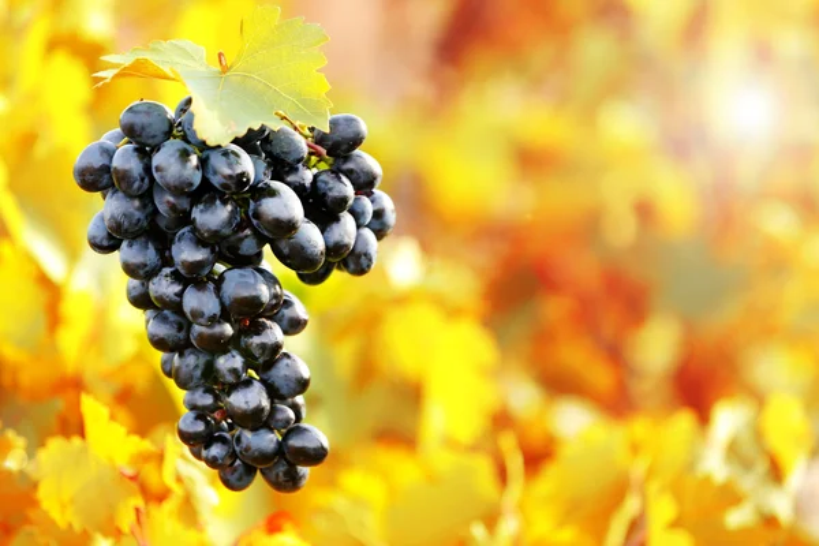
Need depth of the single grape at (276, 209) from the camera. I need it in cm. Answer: About 45.7 cm.
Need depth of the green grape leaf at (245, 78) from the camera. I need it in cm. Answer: About 47.4 cm.
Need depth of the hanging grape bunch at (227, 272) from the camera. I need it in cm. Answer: About 47.2 cm.
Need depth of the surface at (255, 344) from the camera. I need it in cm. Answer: About 47.7 cm.
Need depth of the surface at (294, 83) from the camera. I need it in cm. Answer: About 47.2 cm.
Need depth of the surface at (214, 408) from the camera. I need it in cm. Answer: About 49.4 cm.
